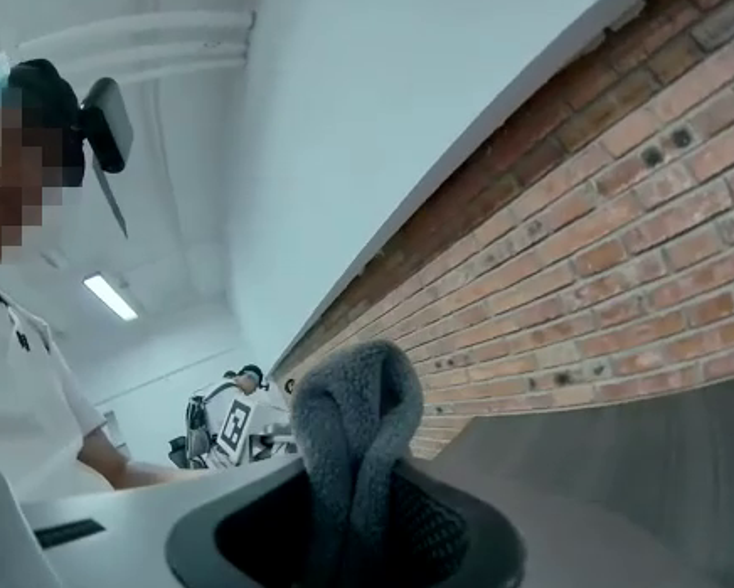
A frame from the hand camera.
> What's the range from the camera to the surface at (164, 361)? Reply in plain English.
The surface at (164, 361) sits 10.4 ft from the camera.
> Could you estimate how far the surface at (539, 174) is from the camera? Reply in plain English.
From where the picture was taken, the surface at (539, 174) is about 1.6 ft away.
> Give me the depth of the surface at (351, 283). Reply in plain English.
The surface at (351, 283) sits 4.0 ft from the camera.
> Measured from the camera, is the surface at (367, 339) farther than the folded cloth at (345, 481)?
Yes.
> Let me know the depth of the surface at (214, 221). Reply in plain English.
The surface at (214, 221) appears at a camera distance of 8.3 ft.
